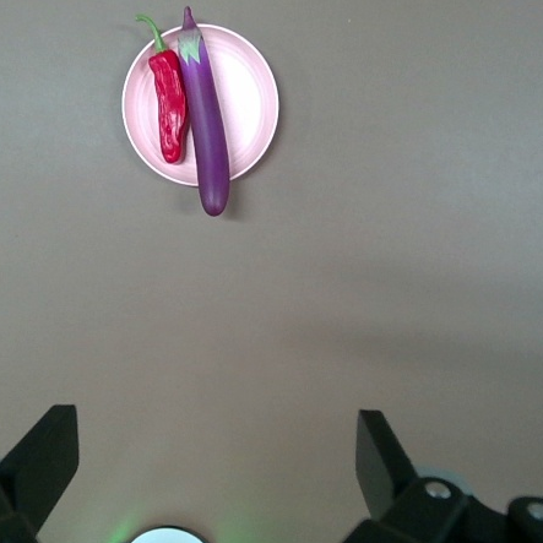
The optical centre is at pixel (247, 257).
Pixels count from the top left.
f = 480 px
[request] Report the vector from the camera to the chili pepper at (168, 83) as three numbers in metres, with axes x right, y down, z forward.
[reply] (-0.097, -0.212, 0.579)
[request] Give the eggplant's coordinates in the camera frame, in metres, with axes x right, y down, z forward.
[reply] (-0.048, -0.160, 0.571)
